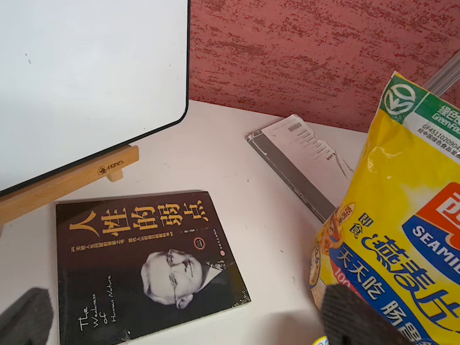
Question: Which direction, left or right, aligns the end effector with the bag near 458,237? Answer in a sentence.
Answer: The side of the gripper that the bag near 458,237 is on is the right.

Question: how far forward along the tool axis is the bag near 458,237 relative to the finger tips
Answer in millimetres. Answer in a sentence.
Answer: The approach-axis offset between the TCP and the bag near 458,237 is 125 millimetres.

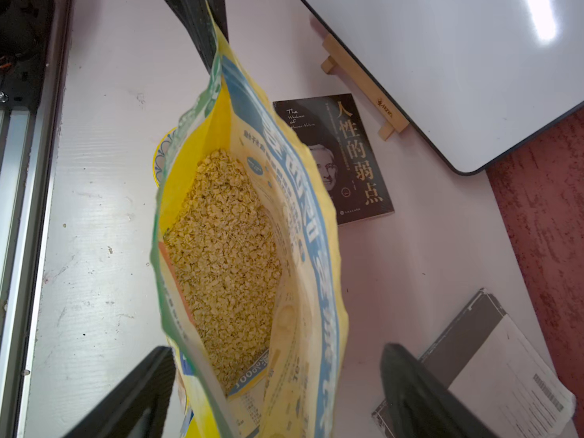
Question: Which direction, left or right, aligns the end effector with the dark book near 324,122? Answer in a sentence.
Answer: The side of the gripper that the dark book near 324,122 is on is the right.

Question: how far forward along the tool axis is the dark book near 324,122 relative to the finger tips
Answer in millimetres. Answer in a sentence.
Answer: The approach-axis offset between the TCP and the dark book near 324,122 is 394 millimetres.

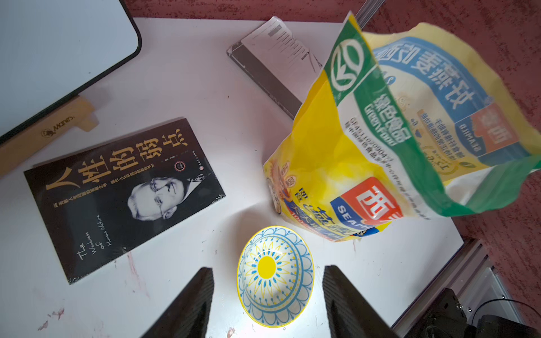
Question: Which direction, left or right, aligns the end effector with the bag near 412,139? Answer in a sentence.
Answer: The side of the gripper that the bag near 412,139 is on is the right.

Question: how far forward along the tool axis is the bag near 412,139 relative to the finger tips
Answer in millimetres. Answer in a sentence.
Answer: The approach-axis offset between the TCP and the bag near 412,139 is 49 millimetres.

